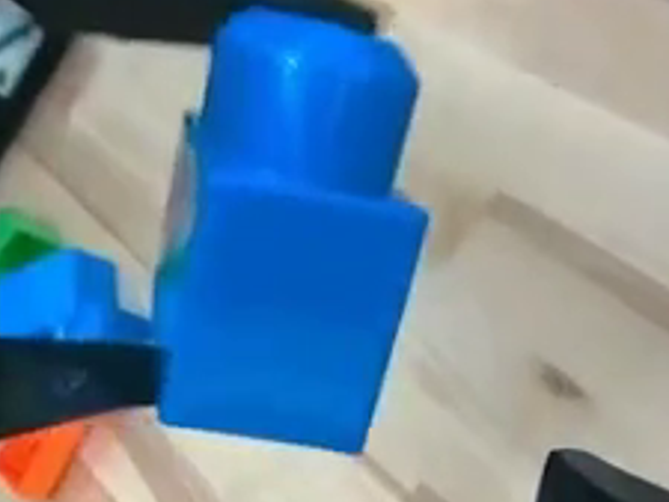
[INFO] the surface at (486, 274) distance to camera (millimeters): 392
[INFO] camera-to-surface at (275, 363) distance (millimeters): 141
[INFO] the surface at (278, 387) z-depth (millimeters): 143
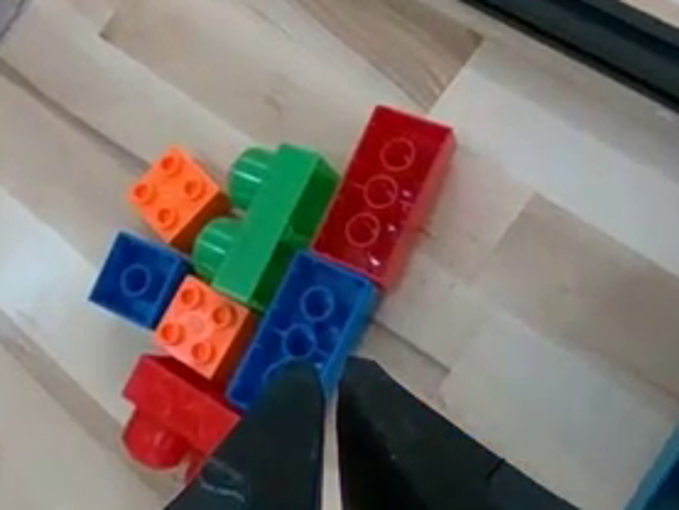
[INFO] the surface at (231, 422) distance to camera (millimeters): 286
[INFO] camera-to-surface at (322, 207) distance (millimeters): 312
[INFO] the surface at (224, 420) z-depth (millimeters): 286
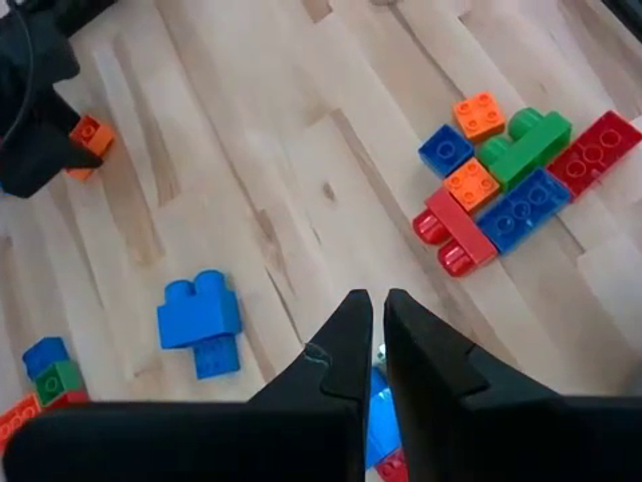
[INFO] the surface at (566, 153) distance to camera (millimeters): 311
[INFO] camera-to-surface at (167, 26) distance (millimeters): 500
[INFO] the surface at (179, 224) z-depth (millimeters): 440
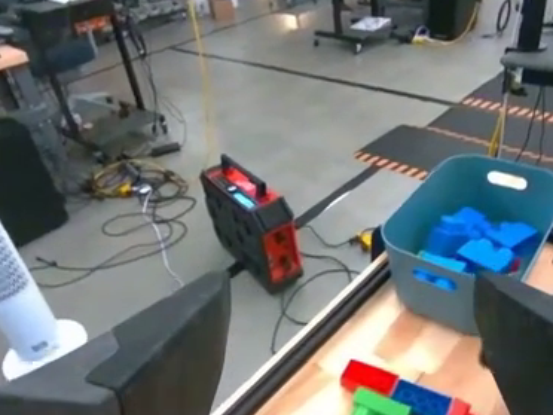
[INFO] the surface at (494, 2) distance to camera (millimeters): 4815
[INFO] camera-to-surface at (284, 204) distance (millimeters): 1787
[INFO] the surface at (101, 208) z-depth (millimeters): 2737
